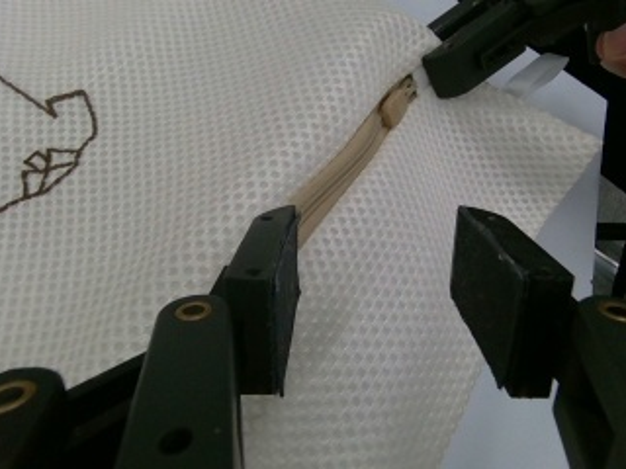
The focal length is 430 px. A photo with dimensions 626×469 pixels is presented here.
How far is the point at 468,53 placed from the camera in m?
0.16

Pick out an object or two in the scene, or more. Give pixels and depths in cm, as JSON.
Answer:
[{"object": "beige zipper", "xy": [341, 180], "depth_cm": 15.7}]

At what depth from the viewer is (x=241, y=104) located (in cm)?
18.0

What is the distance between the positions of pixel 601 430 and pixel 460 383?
9.2 cm

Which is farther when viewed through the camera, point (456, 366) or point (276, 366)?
point (456, 366)

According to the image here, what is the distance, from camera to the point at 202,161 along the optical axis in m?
0.17

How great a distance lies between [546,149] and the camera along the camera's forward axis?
0.624 feet

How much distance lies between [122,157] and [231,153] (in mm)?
49

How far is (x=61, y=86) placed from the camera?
18.3 centimetres

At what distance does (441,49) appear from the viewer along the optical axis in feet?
0.56

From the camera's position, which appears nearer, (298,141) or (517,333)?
(517,333)

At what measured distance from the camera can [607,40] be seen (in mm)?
166

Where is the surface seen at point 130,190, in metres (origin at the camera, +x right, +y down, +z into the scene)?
(-0.072, -0.017, 0.171)

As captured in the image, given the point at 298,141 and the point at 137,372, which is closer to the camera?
the point at 137,372

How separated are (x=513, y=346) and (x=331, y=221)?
0.277ft

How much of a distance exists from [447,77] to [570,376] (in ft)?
0.44

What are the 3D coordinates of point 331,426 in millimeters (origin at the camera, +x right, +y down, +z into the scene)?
(6, 59, 130)

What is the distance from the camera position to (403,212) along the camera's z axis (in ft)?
0.54
